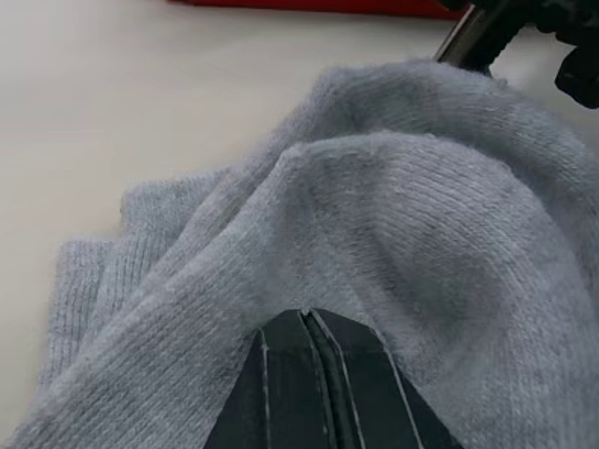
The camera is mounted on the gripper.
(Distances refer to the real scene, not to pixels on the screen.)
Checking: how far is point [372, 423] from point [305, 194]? 2.1 in
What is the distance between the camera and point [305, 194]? 4.4 in
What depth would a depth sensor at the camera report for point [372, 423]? 2.5 in
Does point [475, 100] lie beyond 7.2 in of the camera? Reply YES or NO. NO
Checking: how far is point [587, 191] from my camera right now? 4.1 in
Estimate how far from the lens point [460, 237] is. 3.8 in
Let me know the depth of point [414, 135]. 4.4 in
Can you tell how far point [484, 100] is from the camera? 4.5 in
